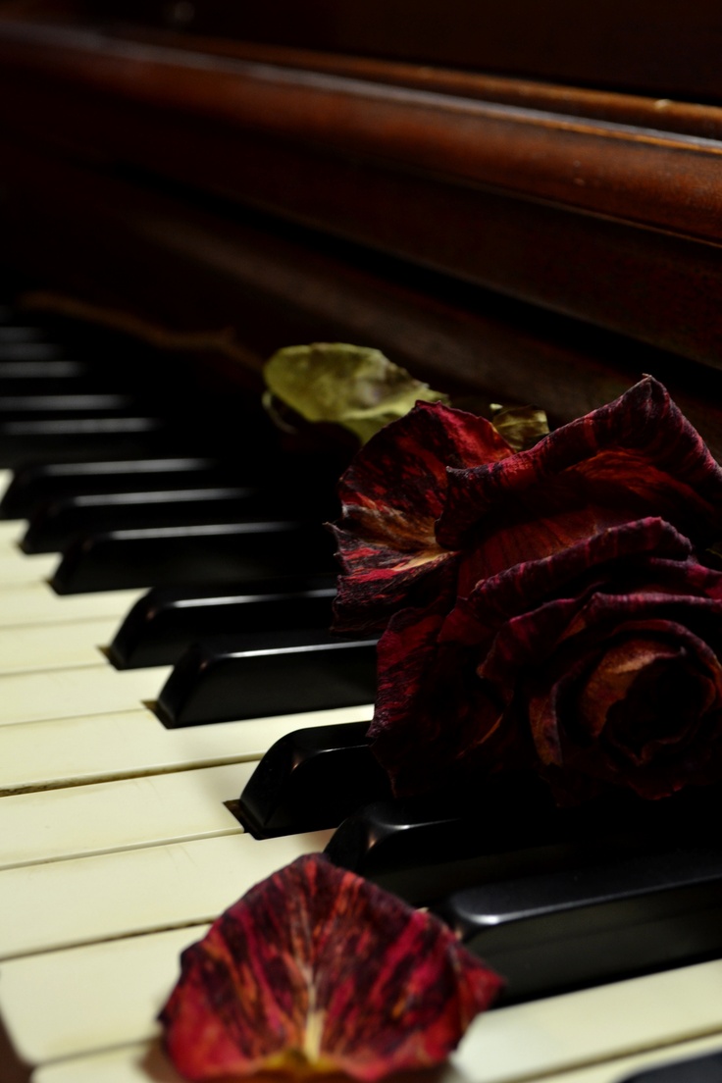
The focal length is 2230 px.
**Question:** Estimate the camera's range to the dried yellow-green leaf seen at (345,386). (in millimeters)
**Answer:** 420

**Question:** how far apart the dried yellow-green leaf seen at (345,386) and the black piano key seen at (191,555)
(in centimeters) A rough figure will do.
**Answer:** 5

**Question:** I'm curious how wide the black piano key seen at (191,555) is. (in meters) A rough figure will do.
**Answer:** 0.01

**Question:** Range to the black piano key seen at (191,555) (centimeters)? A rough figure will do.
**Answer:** 45

